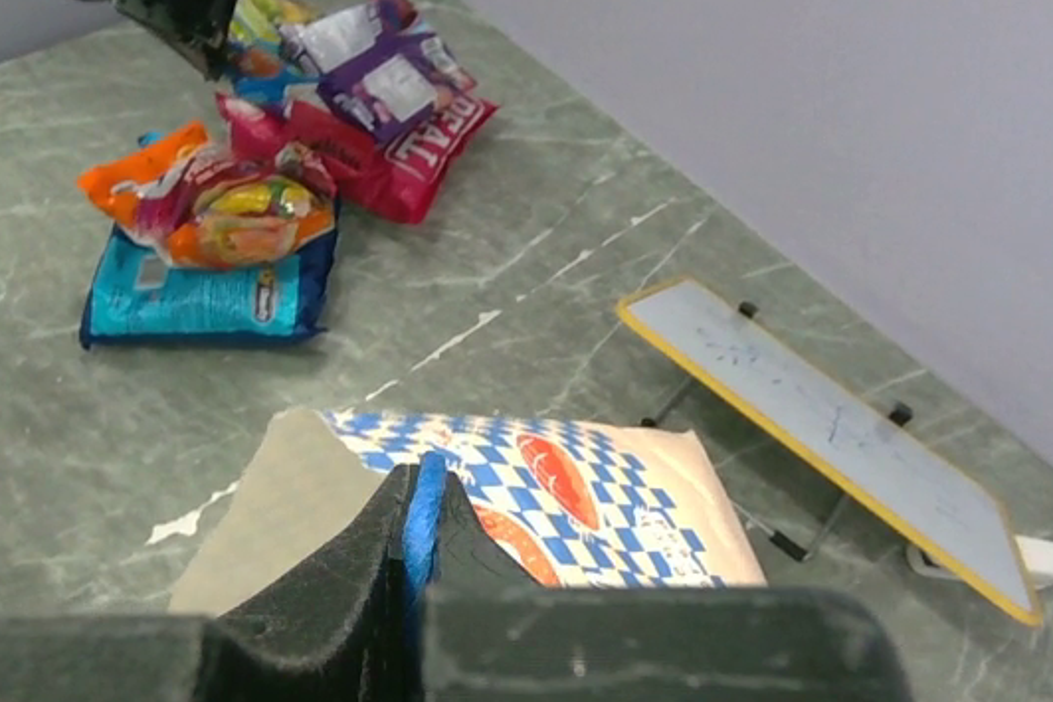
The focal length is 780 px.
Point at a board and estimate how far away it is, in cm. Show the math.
Location: (883, 467)
Edges: (649, 291), (1029, 576)
Apparent span = √((1029 − 649)² + (576 − 291)²) = 475 px
Real span ≈ 29.7 cm
Depth = focal length × real span / apparent span = 780 × 29.7 / 475 = 48.8 cm
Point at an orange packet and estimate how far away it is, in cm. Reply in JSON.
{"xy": [117, 184], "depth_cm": 55.2}
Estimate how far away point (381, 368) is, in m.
0.609
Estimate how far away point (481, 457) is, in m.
0.281
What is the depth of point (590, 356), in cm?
64.3
